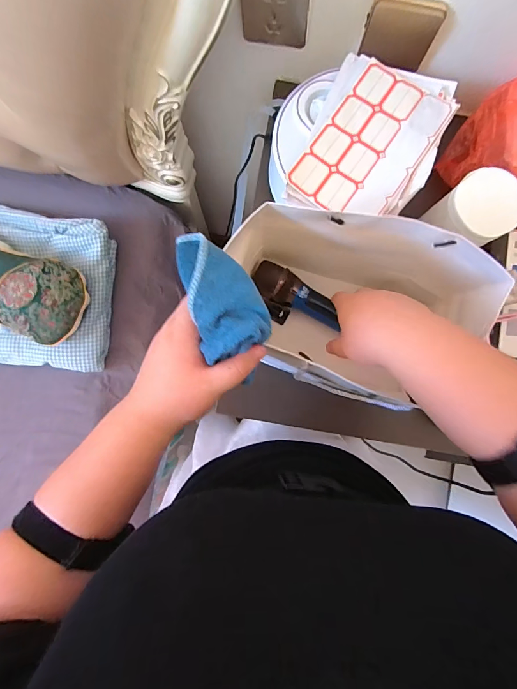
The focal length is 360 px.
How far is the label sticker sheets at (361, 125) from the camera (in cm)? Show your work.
Edges: (397, 69), (334, 212)
Physical size ≈ 18.7 cm
Size in pixels = √((397 − 334)² + (212 − 69)²) = 156 px
Depth = focal length × physical size / size in pixels = 360 × 18.7 / 156 = 43.2 cm
